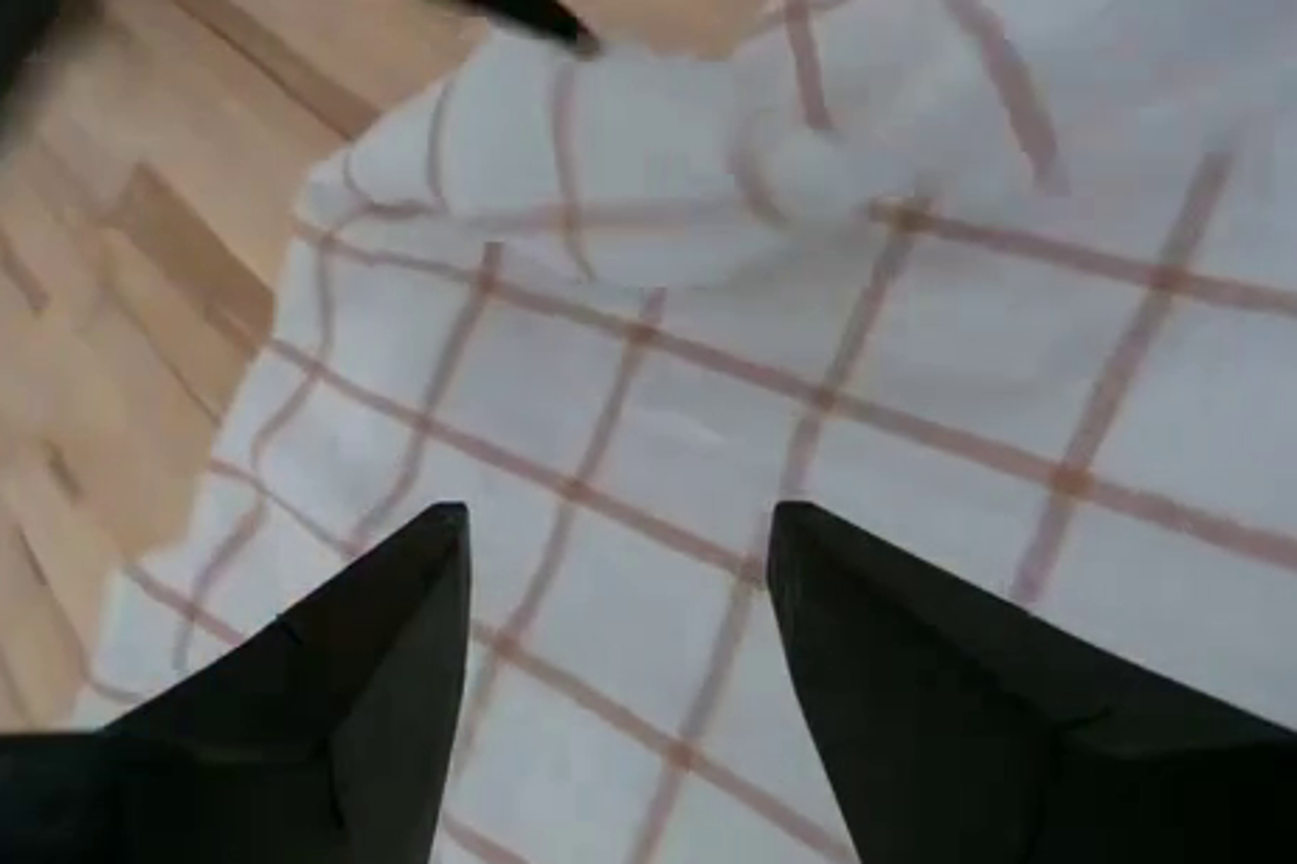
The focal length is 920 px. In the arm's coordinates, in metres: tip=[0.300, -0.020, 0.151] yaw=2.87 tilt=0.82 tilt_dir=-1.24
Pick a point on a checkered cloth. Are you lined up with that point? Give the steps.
Checkered cloth: at (977, 271)
Going straight down, the gripper lands at: (903, 610)
Offset right in the picture ~ 0.029 m
Offset up in the picture ~ 0.087 m
Picture right, in the arm's axes = (cos(yaw), sin(yaw)) = (cos(2.87), sin(2.87)) = (-0.963, 0.268)
Picture up, in the arm's axes = (-sin(yaw), cos(yaw)) = (-0.268, -0.963)
Move = offset right * picture right + offset up * picture up = 0.029 * (-0.963, 0.268) + 0.087 * (-0.268, -0.963) = (-0.051, -0.076) m
Target = tip + move = (0.300, -0.020) + (-0.051, -0.076) = (0.249, -0.096) m
Length of the move = sqrt((-0.051)**2 + (-0.076)**2) = 0.092 m
Lined up (within 0.02 m)? 0.092 >= 0.02, so no
